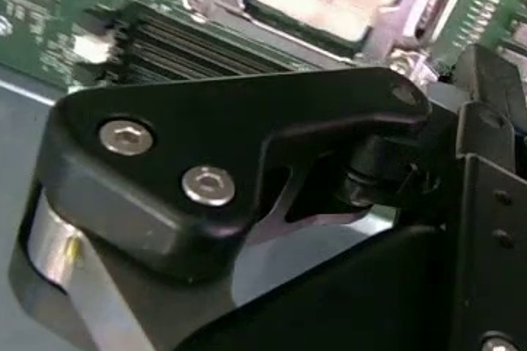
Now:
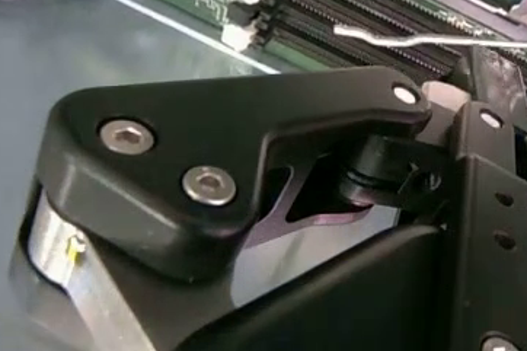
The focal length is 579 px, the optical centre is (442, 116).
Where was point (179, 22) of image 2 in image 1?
[26, 88]
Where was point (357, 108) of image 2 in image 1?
on the gripper
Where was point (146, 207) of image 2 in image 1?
on the gripper
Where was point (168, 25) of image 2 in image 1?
[11, 91]
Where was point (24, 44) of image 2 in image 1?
out of view
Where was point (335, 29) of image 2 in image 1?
hidden
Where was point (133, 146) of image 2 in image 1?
on the gripper
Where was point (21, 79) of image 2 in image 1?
out of view
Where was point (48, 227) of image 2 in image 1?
on the gripper
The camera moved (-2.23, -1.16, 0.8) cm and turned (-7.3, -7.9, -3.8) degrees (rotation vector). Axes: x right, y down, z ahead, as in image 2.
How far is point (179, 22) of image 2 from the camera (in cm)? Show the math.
Match in image 1: (26, 88)
Lens distortion: too large to triangulate
Estimated depth ≈ 21.8 cm
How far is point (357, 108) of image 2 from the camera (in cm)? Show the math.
Match in image 1: it moves with the camera, so can't triangulate
Estimated depth ≈ 10.3 cm
